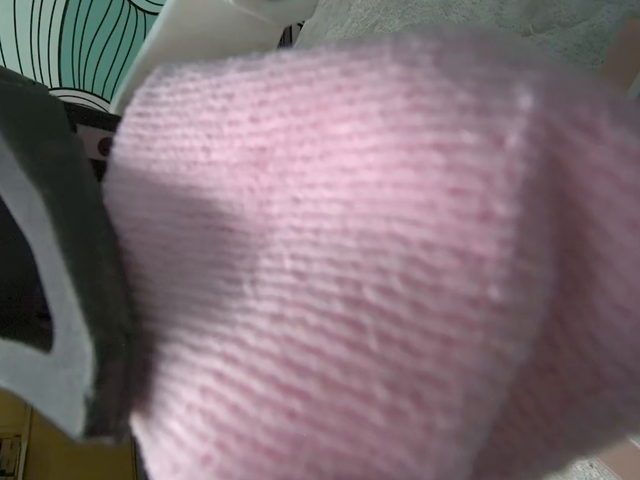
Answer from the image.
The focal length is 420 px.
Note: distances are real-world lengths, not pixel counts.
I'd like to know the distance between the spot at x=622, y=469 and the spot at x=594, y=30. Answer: roughly 0.216 m
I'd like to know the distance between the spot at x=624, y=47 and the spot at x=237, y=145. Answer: roughly 0.266 m
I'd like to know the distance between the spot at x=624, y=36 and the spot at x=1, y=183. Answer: roughly 0.296 m
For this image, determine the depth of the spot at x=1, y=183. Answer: roughly 0.072 m
